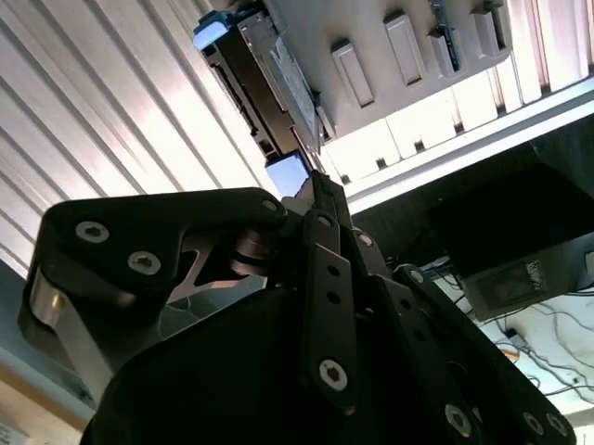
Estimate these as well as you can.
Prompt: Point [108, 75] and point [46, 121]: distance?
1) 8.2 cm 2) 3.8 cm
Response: 1)

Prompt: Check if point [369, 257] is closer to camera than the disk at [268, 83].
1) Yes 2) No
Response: 1)

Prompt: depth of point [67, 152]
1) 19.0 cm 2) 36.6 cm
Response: 2)

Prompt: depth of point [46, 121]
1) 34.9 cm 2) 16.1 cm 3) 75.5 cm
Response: 1)

